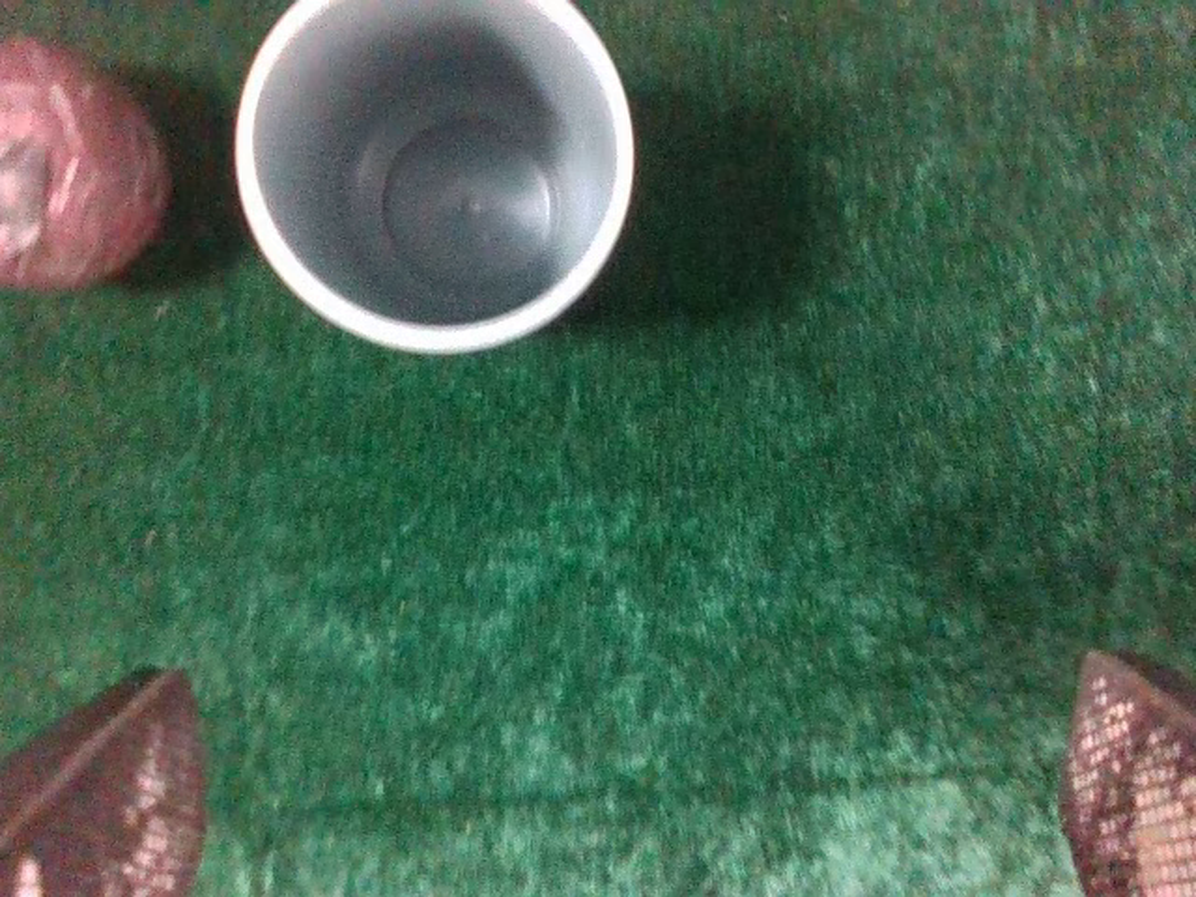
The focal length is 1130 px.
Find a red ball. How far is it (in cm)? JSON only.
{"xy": [66, 167], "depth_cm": 25.9}
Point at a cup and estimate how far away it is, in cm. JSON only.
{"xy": [434, 169], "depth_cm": 31.0}
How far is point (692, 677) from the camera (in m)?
0.339
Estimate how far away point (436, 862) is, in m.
0.341
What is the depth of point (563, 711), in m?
0.338
